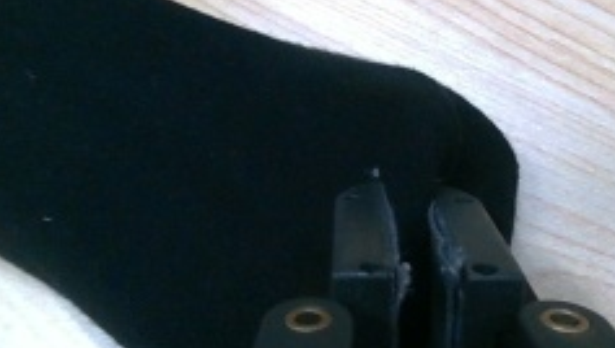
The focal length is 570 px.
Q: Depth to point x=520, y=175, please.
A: The camera is 12.0 centimetres from point x=520, y=175.
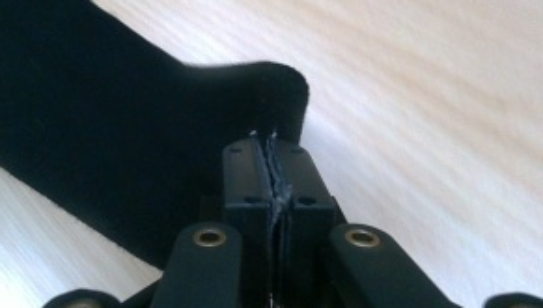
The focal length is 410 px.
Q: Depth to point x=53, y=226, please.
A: The camera is 14.7 centimetres from point x=53, y=226.
